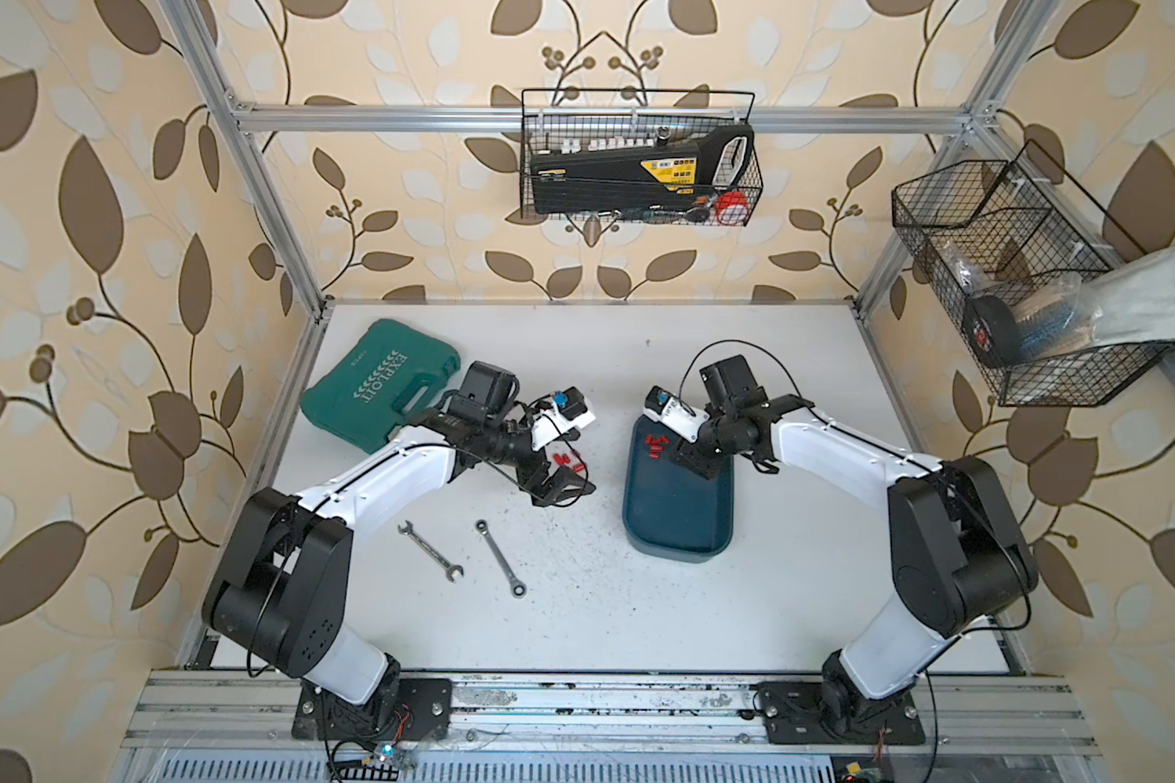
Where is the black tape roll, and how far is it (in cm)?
(992, 331), 67.9 cm
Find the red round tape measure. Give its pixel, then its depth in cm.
(731, 206), 87.7 cm
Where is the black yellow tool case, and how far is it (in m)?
(674, 174), 0.849 m
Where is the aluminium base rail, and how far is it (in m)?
(491, 719), 0.755 m
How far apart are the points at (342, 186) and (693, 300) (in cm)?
74.6
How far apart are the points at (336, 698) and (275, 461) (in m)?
0.513
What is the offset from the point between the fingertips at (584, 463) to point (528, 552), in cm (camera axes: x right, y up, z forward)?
-8.3, -14.9, 6.3
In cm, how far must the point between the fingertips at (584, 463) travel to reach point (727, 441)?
20.0
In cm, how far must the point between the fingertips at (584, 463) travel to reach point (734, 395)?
23.2
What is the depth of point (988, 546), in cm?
48.9
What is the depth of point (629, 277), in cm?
121.7
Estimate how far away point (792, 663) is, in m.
0.798
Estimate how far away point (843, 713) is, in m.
0.663
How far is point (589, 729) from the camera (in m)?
0.744
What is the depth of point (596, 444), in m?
1.021
